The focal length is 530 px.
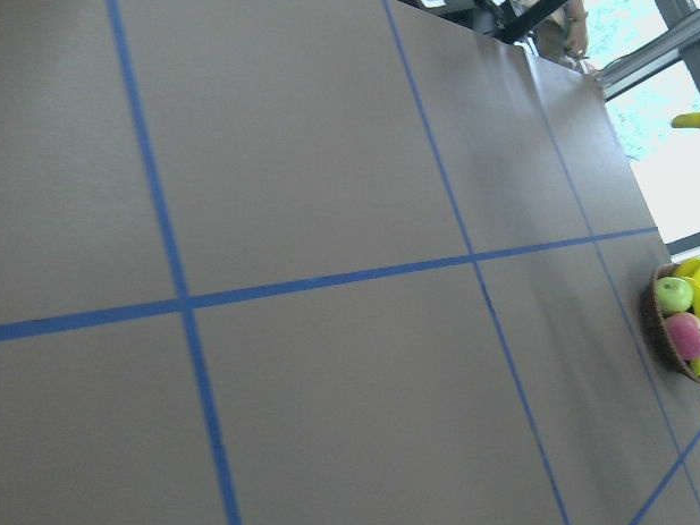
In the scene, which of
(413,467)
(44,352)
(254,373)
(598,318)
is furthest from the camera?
(598,318)

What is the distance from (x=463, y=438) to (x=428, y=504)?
3.28 inches

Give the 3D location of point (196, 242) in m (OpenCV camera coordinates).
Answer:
(-0.119, -0.016, 0.408)

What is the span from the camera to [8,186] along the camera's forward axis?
1.094 feet

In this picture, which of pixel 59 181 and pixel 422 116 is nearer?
pixel 59 181

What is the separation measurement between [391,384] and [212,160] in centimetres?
25.7

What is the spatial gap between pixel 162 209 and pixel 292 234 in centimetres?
11.8

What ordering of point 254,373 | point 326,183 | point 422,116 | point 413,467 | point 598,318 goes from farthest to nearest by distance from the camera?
point 598,318 → point 422,116 → point 326,183 → point 413,467 → point 254,373

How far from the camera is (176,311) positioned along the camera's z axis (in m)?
0.378

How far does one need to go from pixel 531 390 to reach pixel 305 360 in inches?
13.12

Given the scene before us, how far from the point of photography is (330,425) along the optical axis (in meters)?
0.430

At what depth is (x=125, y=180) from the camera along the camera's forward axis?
1.270 feet

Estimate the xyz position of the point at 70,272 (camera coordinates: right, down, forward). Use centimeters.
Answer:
(-18.1, 0.7, 34.0)

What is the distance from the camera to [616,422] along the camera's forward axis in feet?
2.446

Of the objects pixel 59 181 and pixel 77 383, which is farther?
pixel 59 181

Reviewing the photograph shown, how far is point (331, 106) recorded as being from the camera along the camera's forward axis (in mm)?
574

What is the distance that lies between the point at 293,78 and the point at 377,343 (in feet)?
0.933

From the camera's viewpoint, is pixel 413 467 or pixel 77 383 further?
pixel 413 467

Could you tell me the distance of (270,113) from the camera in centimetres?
50.9

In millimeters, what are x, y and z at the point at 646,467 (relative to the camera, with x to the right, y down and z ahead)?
(429, 298, 760)

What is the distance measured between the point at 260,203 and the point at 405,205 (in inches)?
7.75

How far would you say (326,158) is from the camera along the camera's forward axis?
539 mm

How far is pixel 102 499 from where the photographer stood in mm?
308
